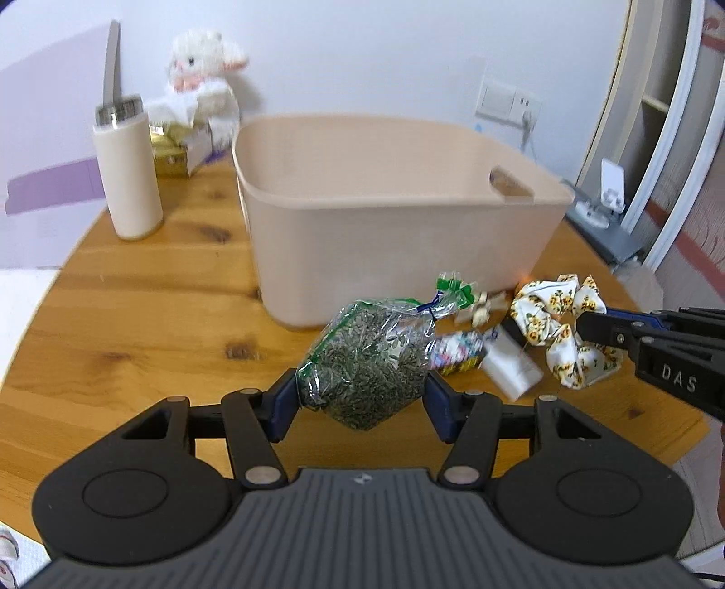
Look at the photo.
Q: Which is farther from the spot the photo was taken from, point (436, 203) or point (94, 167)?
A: Point (94, 167)
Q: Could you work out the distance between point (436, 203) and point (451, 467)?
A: Roughly 162 mm
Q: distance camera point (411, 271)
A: Roughly 238 mm
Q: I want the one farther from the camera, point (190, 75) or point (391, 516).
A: Point (190, 75)
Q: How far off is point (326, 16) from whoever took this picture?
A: Roughly 477 mm
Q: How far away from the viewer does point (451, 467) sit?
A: Roughly 63 mm
